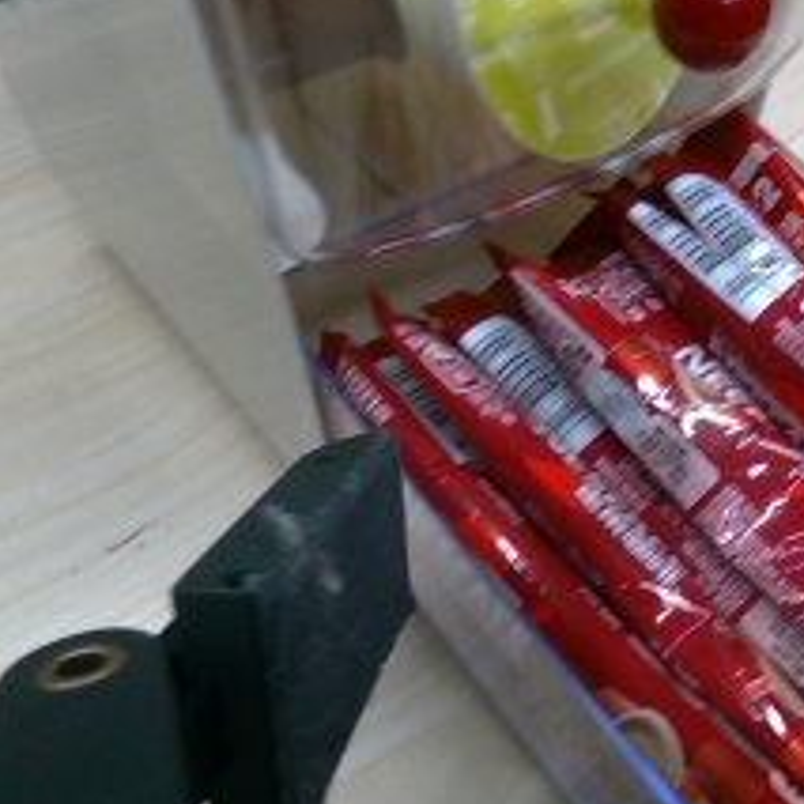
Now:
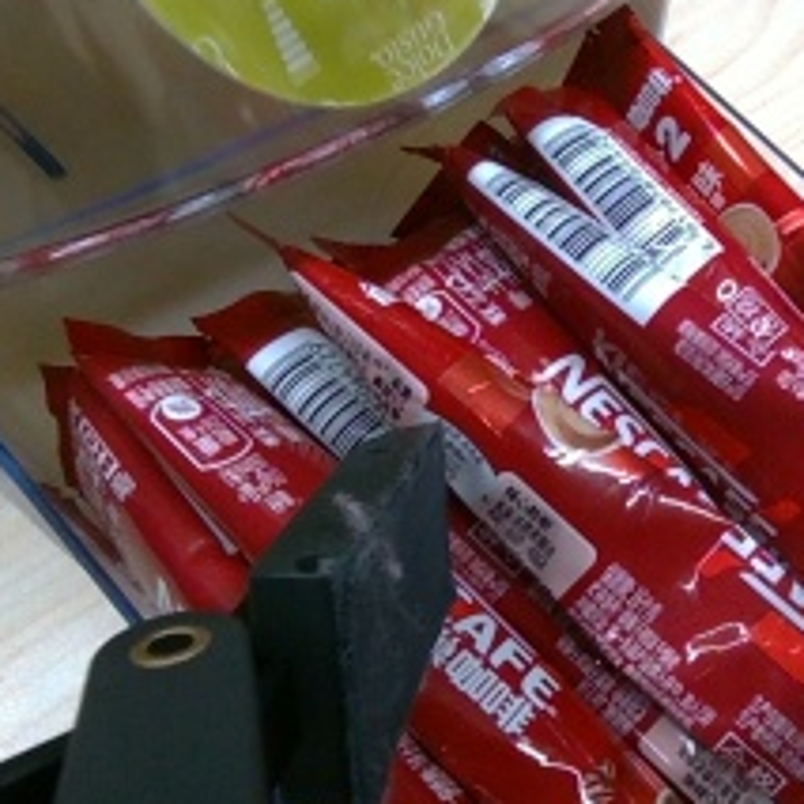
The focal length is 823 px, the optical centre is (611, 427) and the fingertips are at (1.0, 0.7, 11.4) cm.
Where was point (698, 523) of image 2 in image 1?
[789, 461]
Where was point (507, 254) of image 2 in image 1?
[647, 271]
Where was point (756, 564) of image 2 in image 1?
out of view
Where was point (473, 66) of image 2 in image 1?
[646, 138]
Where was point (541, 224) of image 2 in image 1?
[680, 248]
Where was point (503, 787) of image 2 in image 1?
[656, 623]
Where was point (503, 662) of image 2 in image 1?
[655, 544]
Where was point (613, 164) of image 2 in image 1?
[726, 210]
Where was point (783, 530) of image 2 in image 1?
out of view
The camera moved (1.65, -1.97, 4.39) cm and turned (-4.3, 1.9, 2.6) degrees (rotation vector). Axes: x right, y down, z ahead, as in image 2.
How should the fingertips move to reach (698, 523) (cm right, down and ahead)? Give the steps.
Match in image 1: (789, 461)
Lens distortion: small
Corrected for the turn = (789, 461) rotated by (4.3, -1.9, -2.6) degrees = (761, 392)
Parallax in y = 392 - 523 = -131 px
Pixels from centre = 392 - 427 = -35 px
Depth = (focal length * move down - pixels from centre * move ahead) / parallax = (823 * (-1.97) - (-35) * 4.39) / (-131) = (-1621.31 - (-153.65)) / (-131) = -1467.66 / (-131) = 11.2 cm
Right of the camera = (x - centre x) * depth / focal length = (698 - 611) * 11.2 / 823 = 1.2 cm
Down from the camera = (y - centre y) * depth / focal length = (523 - 427) * 11.2 / 823 = 1.3 cm
From the fingertips = (right, down, depth) - fingertips = (1.2, 1.3, 11.2) - (1.0, 0.7, 11.4) = (0.2, 0.6, -0.2) cm
Between the fingers? yes
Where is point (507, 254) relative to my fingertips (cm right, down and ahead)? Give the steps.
Match in image 1: (647, 271)
Lens distortion: small
Corrected for the turn = (647, 271) rotated by (4.3, -1.9, -2.6) degrees = (611, 205)
Parallax in x = 611 - 507 = 104 px
Pixels from centre = 611 - 611 = 0 px
Depth = (focal length * move right - pixels from centre * move ahead) / parallax = (823 * 1.65 - 0 * 4.39) / 104 = (1357.95 - 0) / 104 = 1357.95 / 104 = 13.1 cm
Right of the camera = (x - centre x) * depth / focal length = (507 - 611) * 13.1 / 823 = -1.7 cm
Down from the camera = (y - centre y) * depth / focal length = (254 - 427) * 13.1 / 823 = -2.8 cm
From the fingertips = (right, down, depth) - fingertips = (-1.7, -2.8, 13.1) - (1.0, 0.7, 11.4) = (-2.7, -3.5, 1.7) cm
Between the fingers? no
